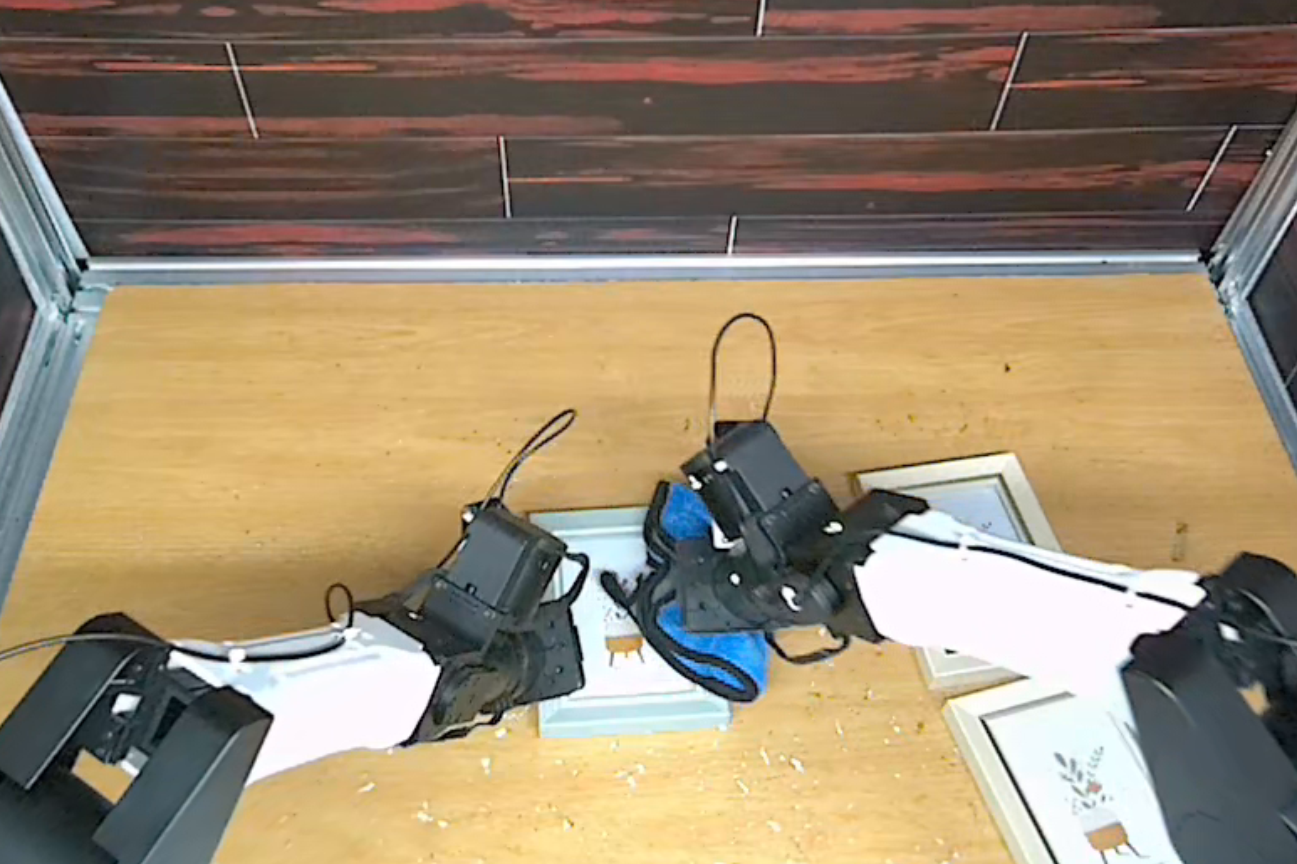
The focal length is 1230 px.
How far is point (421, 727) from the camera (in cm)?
68.7
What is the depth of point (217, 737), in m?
0.486
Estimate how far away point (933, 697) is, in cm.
93.6
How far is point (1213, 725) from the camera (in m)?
0.488
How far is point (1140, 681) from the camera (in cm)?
50.1
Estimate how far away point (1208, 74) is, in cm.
108.5
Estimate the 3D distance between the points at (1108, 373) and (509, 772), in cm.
66.5
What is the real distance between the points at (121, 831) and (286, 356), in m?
0.744
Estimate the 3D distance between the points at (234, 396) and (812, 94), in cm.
59.4
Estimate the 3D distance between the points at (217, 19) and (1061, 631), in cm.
81.6
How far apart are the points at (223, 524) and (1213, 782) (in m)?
0.792
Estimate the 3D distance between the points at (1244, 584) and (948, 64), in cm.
66.3
